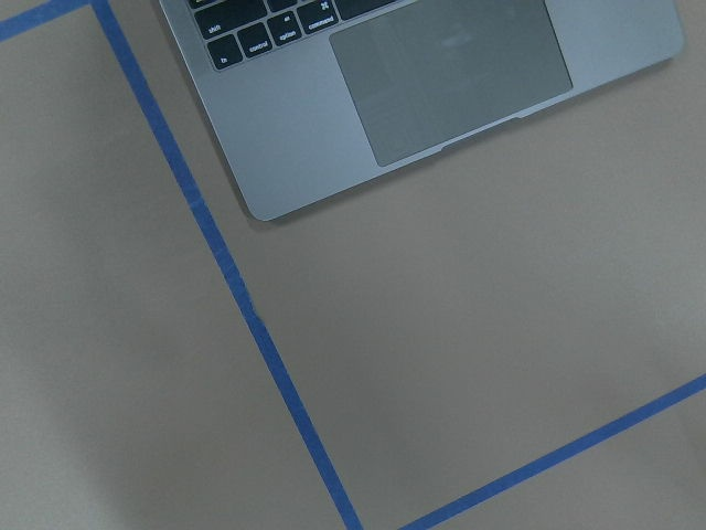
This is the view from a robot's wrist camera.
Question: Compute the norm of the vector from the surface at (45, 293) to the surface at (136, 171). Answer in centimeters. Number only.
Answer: 9

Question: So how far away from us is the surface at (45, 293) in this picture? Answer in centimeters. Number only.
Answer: 31

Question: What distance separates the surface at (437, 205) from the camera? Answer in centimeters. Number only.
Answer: 33

